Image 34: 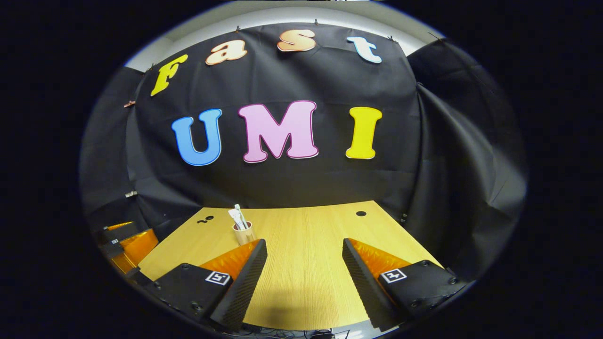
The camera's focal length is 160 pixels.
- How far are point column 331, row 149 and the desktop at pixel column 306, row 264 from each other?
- 55.5 centimeters.
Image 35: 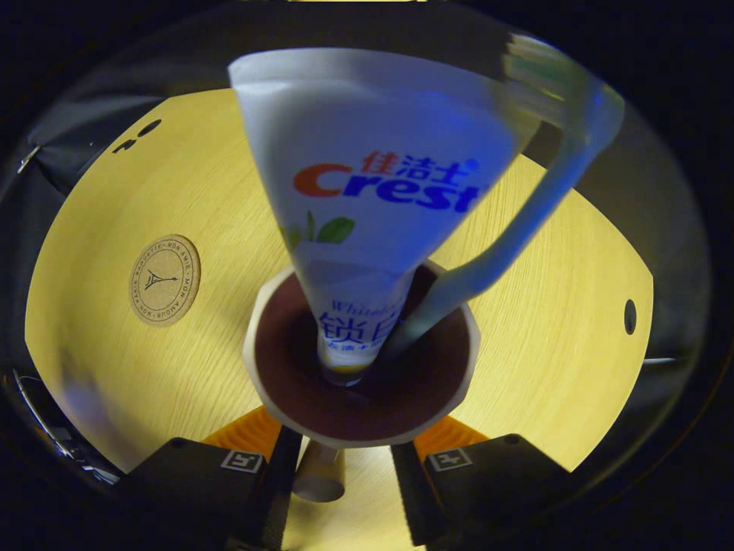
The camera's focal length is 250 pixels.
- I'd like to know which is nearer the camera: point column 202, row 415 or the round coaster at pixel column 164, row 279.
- Point column 202, row 415.
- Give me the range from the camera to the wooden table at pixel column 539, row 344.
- 17.6 centimeters.
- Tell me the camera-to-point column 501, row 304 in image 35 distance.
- 18.3 centimeters.
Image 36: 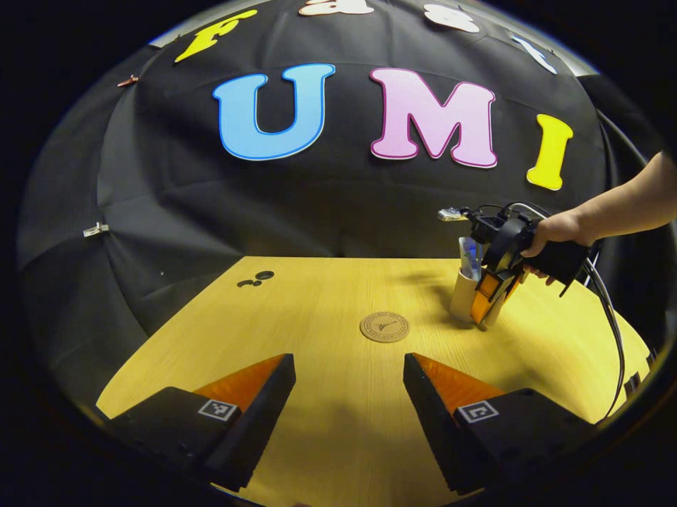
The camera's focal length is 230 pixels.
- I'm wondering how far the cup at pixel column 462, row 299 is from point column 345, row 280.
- 27.4 centimeters.
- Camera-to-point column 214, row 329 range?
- 35.8 centimeters.
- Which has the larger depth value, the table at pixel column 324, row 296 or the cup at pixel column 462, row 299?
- The table.
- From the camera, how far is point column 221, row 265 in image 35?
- 17.4 centimeters.
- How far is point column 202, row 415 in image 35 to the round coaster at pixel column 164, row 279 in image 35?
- 14.1 centimeters.
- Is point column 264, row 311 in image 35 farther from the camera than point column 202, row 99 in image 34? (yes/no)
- No.
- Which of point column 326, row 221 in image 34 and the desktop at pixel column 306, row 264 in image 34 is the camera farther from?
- Point column 326, row 221 in image 34.
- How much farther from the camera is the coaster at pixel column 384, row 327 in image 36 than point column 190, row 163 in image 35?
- 15.8 centimeters.
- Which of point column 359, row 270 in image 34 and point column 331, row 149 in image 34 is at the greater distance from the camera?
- Point column 331, row 149 in image 34.
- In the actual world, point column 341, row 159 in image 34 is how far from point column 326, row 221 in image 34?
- 34.4 centimeters.
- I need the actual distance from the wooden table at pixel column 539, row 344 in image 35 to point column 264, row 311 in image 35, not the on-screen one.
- 22.5 centimeters.
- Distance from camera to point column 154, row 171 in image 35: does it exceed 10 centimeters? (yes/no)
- Yes.
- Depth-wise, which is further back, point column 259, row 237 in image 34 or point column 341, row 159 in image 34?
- Point column 341, row 159 in image 34.
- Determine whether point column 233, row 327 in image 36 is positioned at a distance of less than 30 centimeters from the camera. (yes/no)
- No.
